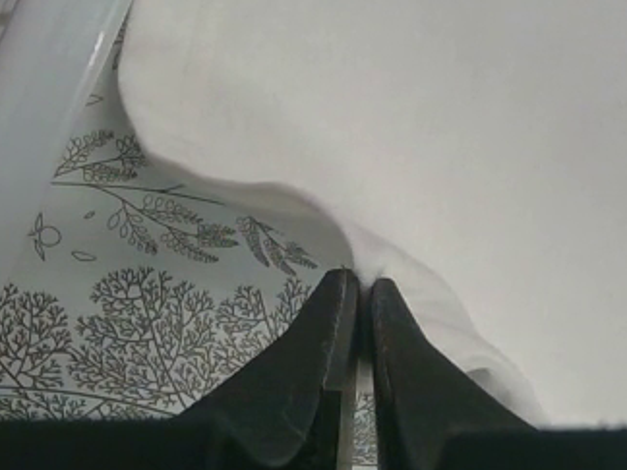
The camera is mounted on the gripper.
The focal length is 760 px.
Prompt: Is the separation between the surface at (57, 341) and the camera under 12 centimetres?
Response: Nope

Prompt: Give me the range from the camera to the surface at (393, 401). Roughly is fine. Don't use digits.
Response: Nine centimetres

Prompt: Estimate depth: the surface at (535, 279). Roughly is fine. Don't use digits.
Response: Twenty-seven centimetres

Prompt: What's the distance from my viewpoint to the surface at (45, 323)? Roughly is fine. Don't use digits.
Response: Twenty-two centimetres

Prompt: How much distance lies between the surface at (45, 323) and the surface at (393, 401), point to point? Roughly is fine. Don't use digits.
Response: Sixteen centimetres

Prompt: Which is further into the scene, the surface at (12, 397) or the surface at (542, 58)?
Response: The surface at (542, 58)

Prompt: How far does the camera sit from the surface at (78, 254)? Roughly is fine. Don't use digits.
Response: Twenty-two centimetres

